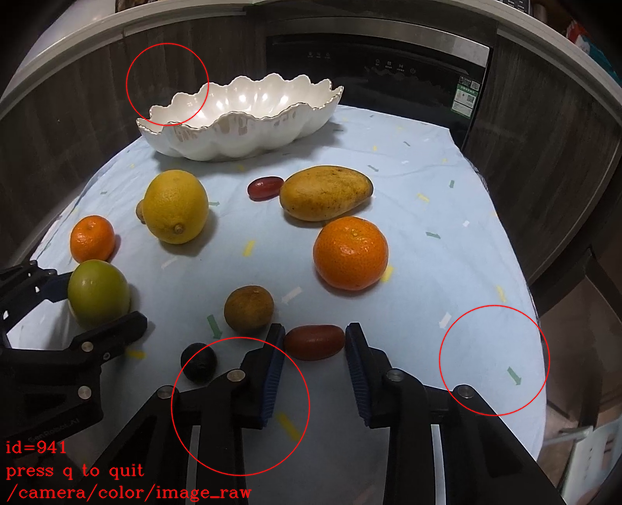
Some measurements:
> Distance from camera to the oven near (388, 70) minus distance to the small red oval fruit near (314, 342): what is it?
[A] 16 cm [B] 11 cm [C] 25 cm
C
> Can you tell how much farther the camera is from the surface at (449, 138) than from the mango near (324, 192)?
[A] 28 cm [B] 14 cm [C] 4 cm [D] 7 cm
B
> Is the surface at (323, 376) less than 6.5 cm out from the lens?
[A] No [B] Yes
A
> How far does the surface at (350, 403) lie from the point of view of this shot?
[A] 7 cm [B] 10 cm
B
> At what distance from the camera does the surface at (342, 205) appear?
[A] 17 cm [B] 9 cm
A
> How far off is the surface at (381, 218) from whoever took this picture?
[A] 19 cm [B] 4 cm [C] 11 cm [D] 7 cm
A
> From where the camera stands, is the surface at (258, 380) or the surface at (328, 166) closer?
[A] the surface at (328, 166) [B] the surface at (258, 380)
B
